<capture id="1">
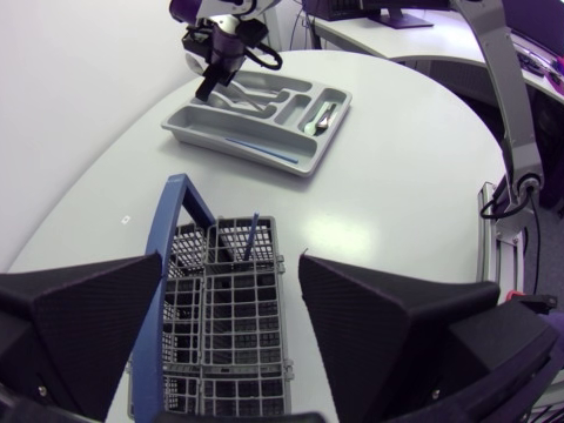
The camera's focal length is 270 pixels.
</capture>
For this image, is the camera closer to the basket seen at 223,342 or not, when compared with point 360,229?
Yes

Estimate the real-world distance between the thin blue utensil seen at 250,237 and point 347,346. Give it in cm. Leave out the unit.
20.7

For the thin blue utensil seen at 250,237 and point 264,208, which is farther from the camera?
point 264,208

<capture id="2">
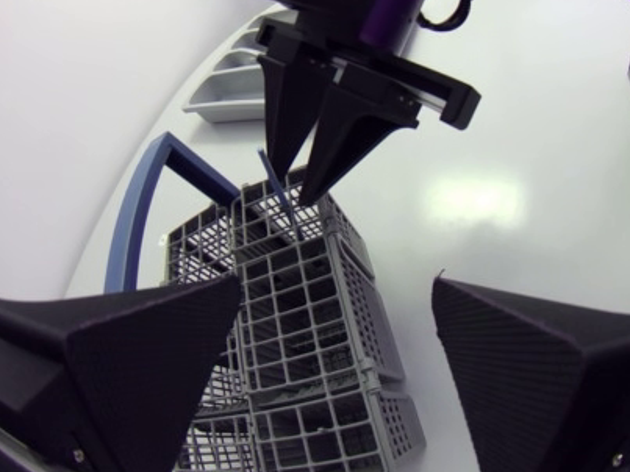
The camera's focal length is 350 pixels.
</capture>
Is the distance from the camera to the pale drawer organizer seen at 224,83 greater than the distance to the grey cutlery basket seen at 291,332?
Yes

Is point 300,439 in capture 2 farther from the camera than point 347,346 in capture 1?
Yes

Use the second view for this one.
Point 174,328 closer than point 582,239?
Yes

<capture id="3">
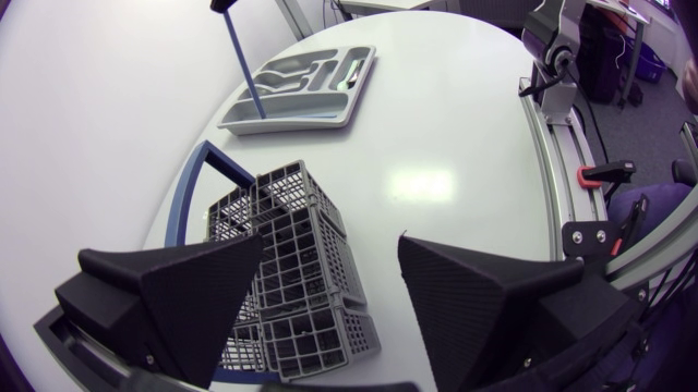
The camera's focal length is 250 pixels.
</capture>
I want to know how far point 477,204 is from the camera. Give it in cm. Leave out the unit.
28.9

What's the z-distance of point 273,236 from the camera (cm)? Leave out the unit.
23.5

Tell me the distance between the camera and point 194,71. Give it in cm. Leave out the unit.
69.4

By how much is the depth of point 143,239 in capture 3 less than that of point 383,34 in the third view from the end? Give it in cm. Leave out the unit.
36.7

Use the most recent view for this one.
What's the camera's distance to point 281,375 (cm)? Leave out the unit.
14.9

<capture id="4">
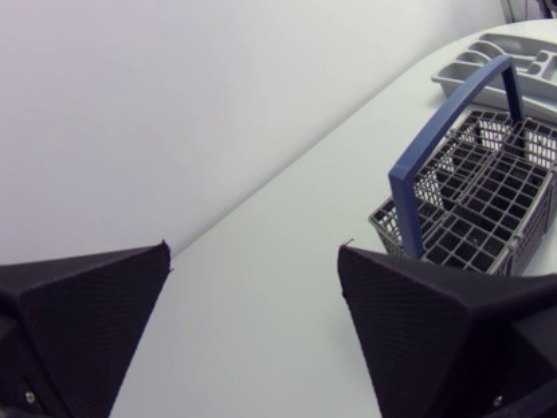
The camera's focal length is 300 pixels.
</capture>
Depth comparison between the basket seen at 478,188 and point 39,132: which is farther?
point 39,132

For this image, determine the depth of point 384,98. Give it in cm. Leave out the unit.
72.5

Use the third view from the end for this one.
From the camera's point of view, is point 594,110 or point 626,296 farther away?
point 594,110

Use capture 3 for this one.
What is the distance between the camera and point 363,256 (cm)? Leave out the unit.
31.2

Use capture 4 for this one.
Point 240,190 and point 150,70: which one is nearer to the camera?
point 150,70

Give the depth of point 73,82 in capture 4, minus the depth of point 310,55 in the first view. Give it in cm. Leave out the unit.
-32.1

